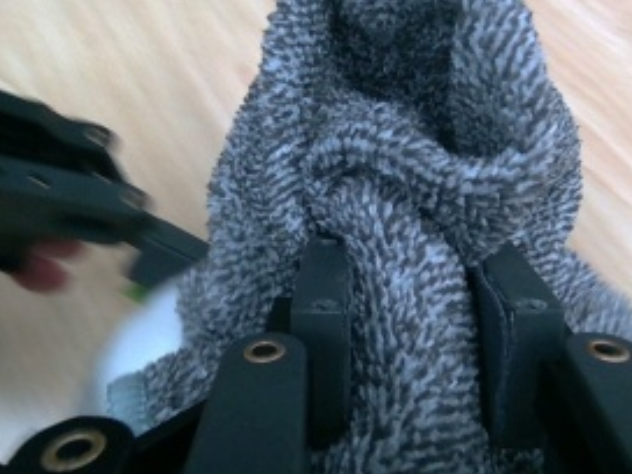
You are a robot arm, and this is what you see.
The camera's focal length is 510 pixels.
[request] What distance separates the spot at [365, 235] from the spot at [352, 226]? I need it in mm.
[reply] about 3 mm
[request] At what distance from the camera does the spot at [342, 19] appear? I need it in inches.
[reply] about 3.7 in
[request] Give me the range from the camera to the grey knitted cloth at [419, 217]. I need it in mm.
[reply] about 86 mm
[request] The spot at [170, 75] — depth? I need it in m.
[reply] about 0.265 m
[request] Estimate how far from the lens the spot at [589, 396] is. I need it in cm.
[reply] about 5.8 cm
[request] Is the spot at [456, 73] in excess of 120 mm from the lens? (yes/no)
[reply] no
